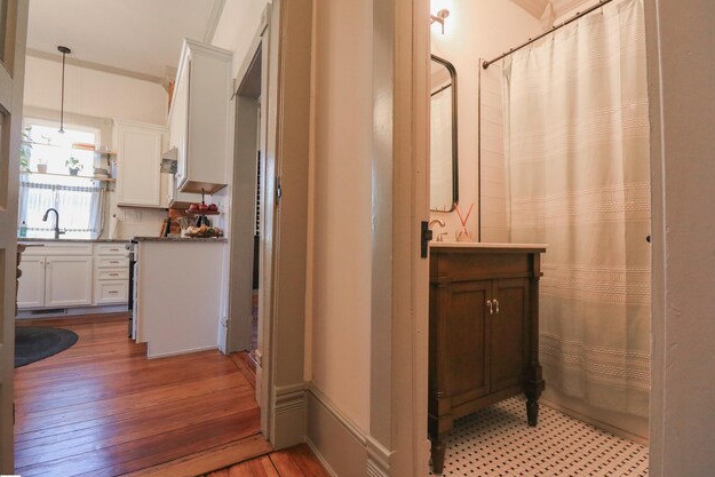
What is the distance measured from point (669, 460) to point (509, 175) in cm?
191

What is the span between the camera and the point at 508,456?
4.24ft

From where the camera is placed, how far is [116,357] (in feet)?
7.57

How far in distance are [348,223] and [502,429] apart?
1.29 metres

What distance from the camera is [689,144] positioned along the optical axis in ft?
1.08

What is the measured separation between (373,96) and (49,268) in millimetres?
4435

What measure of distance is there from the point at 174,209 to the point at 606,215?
4137mm

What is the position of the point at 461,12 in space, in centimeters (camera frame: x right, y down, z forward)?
(65, -142, 194)

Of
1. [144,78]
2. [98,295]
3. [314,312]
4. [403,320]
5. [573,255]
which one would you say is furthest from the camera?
[144,78]

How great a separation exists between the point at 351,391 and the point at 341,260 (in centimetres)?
46

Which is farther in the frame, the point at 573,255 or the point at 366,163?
the point at 573,255

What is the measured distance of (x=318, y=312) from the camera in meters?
1.32

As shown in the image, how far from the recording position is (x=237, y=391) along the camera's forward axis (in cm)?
178

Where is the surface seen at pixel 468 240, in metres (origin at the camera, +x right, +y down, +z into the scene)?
(0.69, 0.01, 1.92)

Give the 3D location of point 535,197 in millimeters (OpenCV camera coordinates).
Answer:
(1082, -250, 1868)

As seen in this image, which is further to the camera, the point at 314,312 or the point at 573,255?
the point at 573,255

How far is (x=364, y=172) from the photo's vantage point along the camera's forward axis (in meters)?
1.06

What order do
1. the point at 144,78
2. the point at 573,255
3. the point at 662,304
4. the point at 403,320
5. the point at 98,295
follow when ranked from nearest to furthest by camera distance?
the point at 662,304
the point at 403,320
the point at 573,255
the point at 98,295
the point at 144,78

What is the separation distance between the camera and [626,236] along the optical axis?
57.9 inches

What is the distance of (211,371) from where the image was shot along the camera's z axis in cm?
206

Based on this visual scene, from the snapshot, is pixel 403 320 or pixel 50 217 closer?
pixel 403 320

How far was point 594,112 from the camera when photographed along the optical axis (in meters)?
1.62

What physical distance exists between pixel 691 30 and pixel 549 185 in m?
1.65
